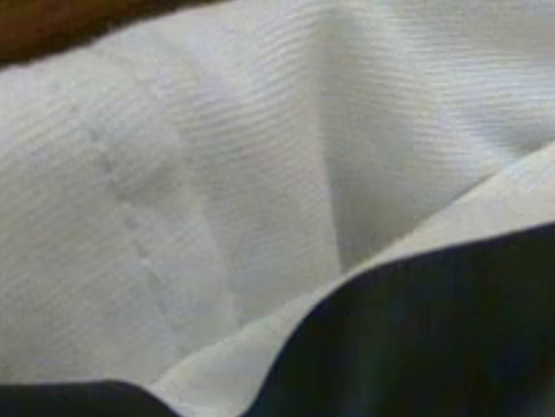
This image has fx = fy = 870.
Along the viewing direction, how far away is the surface at [220, 161]?
~8.3 cm.

Along the viewing direction, how far away is the surface at [534, 295]?
~7.2 cm.

Along the viewing direction, how far away is the surface at [481, 338]?
~6.9 cm.

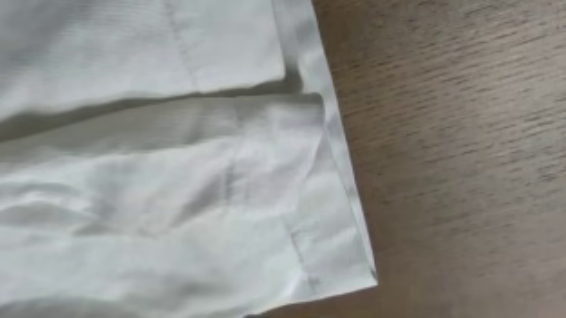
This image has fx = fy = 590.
Along the viewing direction, how far away is the white hem at pixel [310, 170]?
~19.9 cm.

Along the viewing direction, how far away is the surface at [129, 268]?
~22.1 cm.

Along the viewing direction, how far away is the surface at [71, 315]?
~23.0 cm.

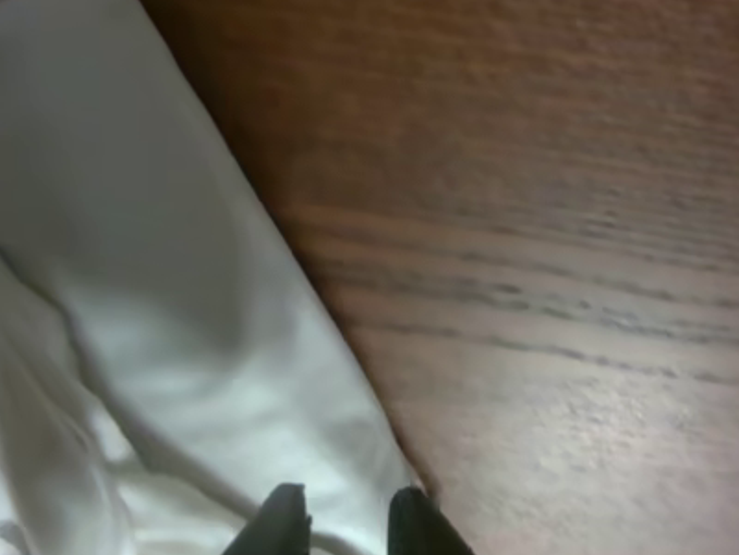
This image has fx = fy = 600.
Along the viewing direction, how far away is the white cloth at pixel [37, 335]?
~13.6 cm.

Along the viewing direction, how far away is the surface at [24, 217]?
~13.0 cm.

Along the viewing direction, how far away is the surface at [427, 65]?
~12.2 cm.

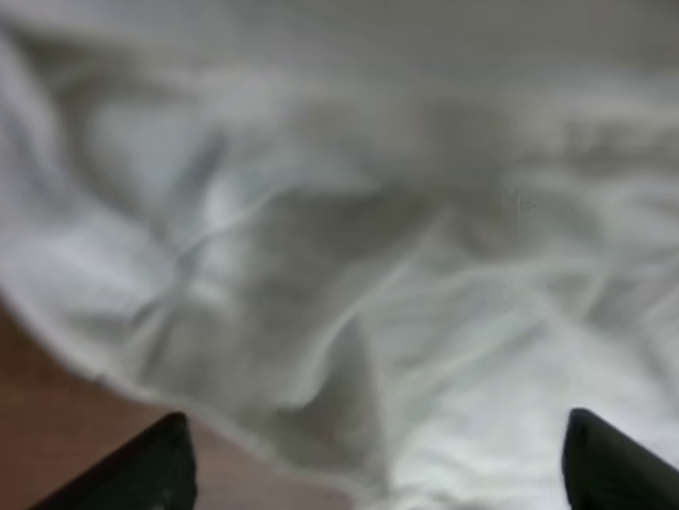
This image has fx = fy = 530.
Along the viewing direction, how far away is the white cloth at pixel [398, 251]?
~9.9 cm.

Along the viewing direction, how far away is the surface at [665, 126]?
~9.9 cm.

Along the viewing direction, how far away is the surface at [604, 259]?
~11.4 cm.

